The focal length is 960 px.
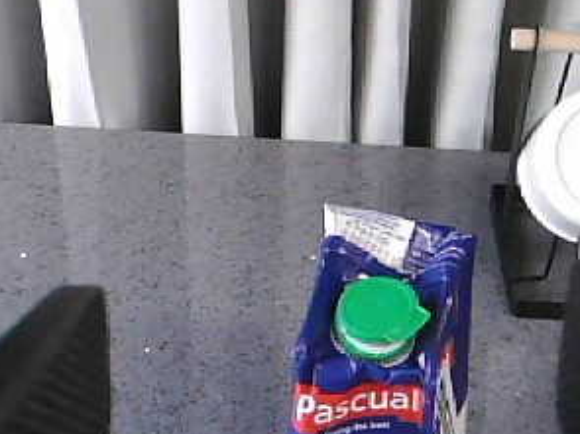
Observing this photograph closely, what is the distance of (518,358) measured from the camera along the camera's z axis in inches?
24.06

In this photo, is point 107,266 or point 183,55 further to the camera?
point 183,55

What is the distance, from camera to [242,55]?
2.514 ft

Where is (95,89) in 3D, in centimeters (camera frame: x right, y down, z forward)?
(-15.6, -10.3, 78.0)

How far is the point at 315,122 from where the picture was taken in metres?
0.794

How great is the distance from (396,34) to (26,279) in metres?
0.322

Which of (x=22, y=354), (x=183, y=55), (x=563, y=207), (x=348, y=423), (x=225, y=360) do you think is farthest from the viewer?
(x=183, y=55)

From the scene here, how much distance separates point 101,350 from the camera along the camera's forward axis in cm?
11.3

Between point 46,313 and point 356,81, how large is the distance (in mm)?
691

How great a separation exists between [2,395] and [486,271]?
605mm

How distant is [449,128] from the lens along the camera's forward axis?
2.603ft

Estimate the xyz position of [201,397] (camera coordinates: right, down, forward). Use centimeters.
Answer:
(-5.0, 10.3, 58.6)

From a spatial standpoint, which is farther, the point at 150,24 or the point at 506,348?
the point at 150,24

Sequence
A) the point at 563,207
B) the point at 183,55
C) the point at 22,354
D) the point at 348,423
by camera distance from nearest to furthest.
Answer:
1. the point at 22,354
2. the point at 348,423
3. the point at 563,207
4. the point at 183,55

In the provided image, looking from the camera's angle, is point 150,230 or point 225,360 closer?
point 225,360

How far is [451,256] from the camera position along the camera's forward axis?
0.384 m

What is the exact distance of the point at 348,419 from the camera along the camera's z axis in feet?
1.214

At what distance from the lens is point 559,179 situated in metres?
0.546

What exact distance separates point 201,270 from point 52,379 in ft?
1.891

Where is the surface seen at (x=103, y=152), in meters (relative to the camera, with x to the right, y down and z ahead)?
(-0.148, -0.052, 0.780)

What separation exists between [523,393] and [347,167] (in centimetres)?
24.9

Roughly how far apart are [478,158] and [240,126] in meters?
0.199

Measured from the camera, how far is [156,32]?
2.565 ft
